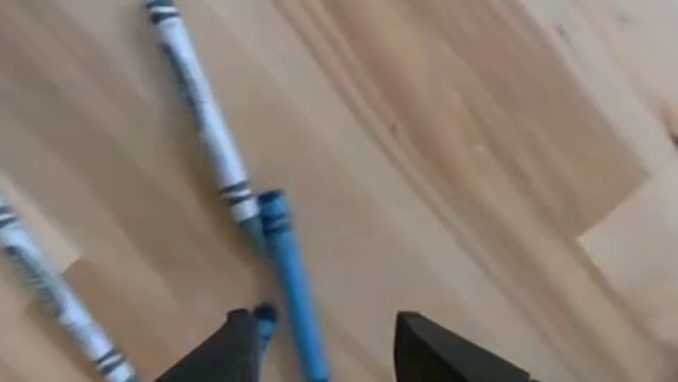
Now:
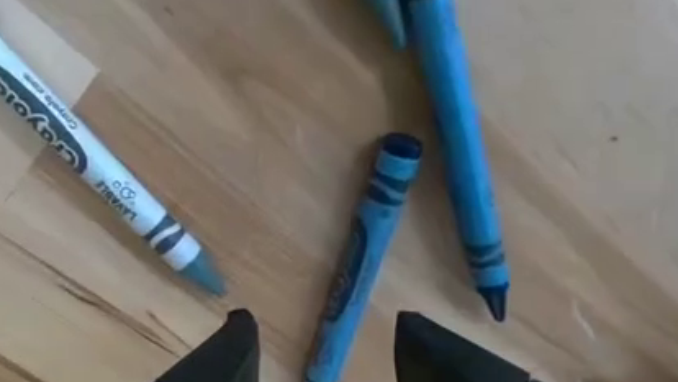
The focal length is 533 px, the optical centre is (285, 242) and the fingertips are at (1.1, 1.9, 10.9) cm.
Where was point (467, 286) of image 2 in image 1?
out of view
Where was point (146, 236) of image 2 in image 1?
[95, 361]
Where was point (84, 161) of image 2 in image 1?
[61, 310]
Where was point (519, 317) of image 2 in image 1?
out of view
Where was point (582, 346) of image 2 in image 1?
out of view
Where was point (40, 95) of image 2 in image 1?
[42, 268]
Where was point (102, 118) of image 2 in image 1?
[78, 284]
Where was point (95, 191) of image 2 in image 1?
[65, 330]
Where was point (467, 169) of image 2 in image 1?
[307, 330]
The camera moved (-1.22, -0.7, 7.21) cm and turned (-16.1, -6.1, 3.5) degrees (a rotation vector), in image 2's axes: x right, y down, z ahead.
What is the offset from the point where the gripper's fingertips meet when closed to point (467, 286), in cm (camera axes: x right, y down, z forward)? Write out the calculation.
Same point in image 1: out of view, so can't triangulate
Estimated depth ≈ 13.4 cm
Right of the camera = (x - centre x) · depth / focal length = (467 - 285) · 13.4 / 533 = 4.6 cm
Down from the camera = (y - centre y) · depth / focal length = (286 - 242) · 13.4 / 533 = 1.1 cm
From the fingertips = (right, down, depth) - fingertips = (4.6, 1.1, 13.4) - (1.1, 1.9, 10.9) = (3.5, -0.8, 2.5) cm
Between the fingers? no
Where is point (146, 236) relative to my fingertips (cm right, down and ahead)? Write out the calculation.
Same point in image 1: (95, 361)
Lens distortion: small, but the parallax is too slight for a reliable depth
Estimated depth ≈ 12.5 cm
Right of the camera = (x - centre x) · depth / focal length = (146 - 285) · 12.5 / 533 = -3.3 cm
Down from the camera = (y - centre y) · depth / focal length = (236 - 242) · 12.5 / 533 = -0.1 cm
From the fingertips = (right, down, depth) - fingertips = (-3.3, -0.1, 12.5) - (1.1, 1.9, 10.9) = (-4.4, -2.0, 1.6) cm
Between the fingers? no
